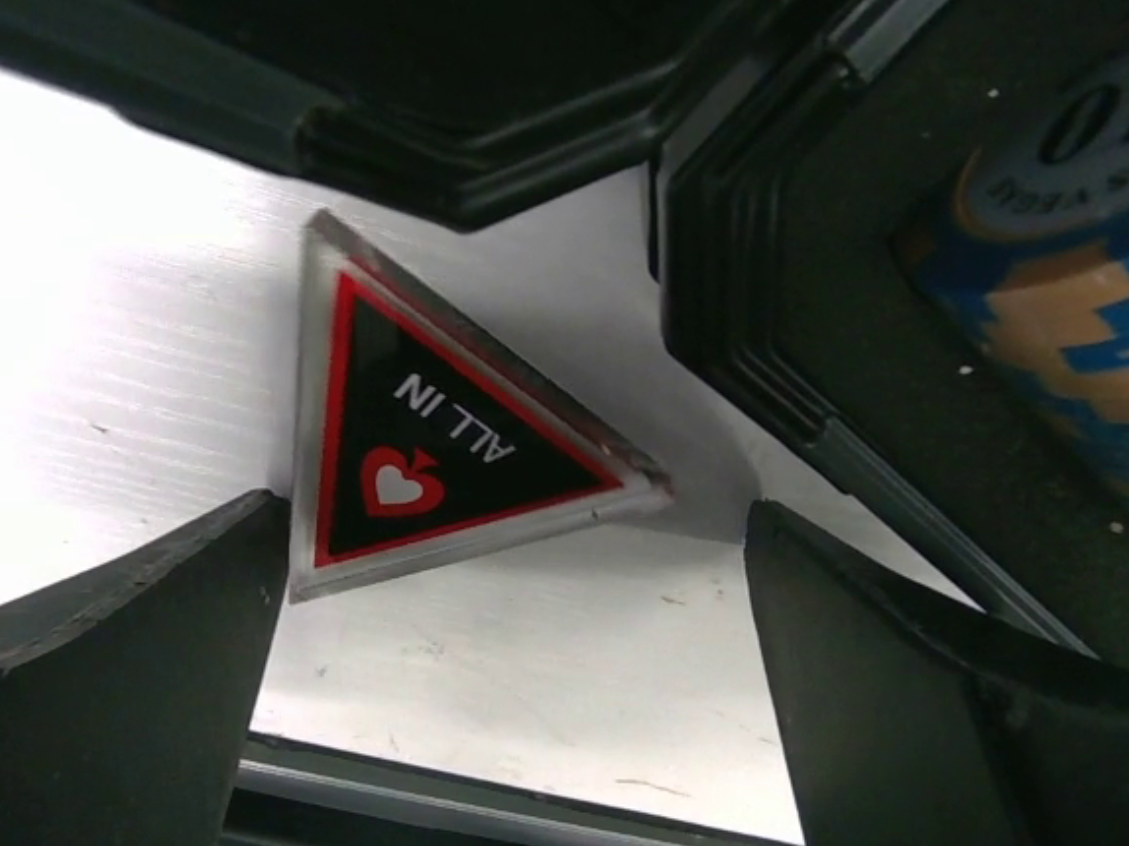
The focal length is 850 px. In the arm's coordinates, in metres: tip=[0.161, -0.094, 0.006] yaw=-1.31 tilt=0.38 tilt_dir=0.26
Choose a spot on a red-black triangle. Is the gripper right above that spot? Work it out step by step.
Red-black triangle: at (447, 461)
Spot straight below the gripper: (514, 514)
Gap right in the picture ≈ -0.010 m
Gap up in the picture ≈ 0.013 m
Picture right, in the arm's axes = (cos(yaw), sin(yaw)) = (cos(-1.31), sin(-1.31)) = (0.258, -0.966)
Picture up, in the arm's axes = (-sin(yaw), cos(yaw)) = (0.966, 0.258)
Move = gap right · picture right + gap up · picture up = -0.010 · (0.258, -0.966) + 0.013 · (0.966, 0.258) = (0.010, 0.013) m
New position = tip + move = (0.161, -0.094) + (0.010, 0.013) = (0.171, -0.081) m
Distance to move = √(0.010² + 0.013²) = 0.016 m
Lined up (within 0.02 m)? 0.016 < 0.02, so yes
